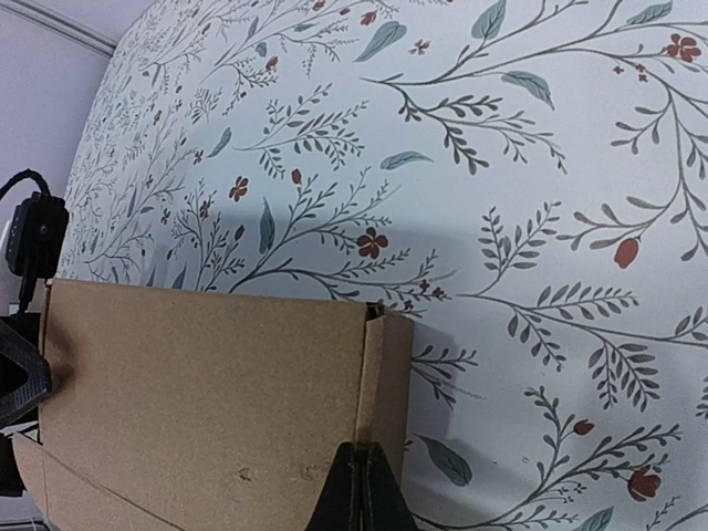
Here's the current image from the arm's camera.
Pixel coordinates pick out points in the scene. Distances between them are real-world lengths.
The segment joining pixel <592, 71> and pixel <250, 28> has a length of 0.26 meters.
Relative to the camera, pixel <110, 486> sits at a depth of 0.13 meters.
Pixel <592, 71> is at a depth of 0.12 meters.
The range from the camera to pixel <250, 28> is 0.26 meters.
Of pixel <99, 178> and pixel <376, 184>, the one nearer the lens is pixel <376, 184>.
From where the picture was taken, pixel <180, 352> is about 0.13 meters away.
Seen from the camera, pixel <594, 479> lies at a depth of 0.10 meters.
As the crow flies, pixel <110, 486> to pixel <594, 479> is 0.20 meters.
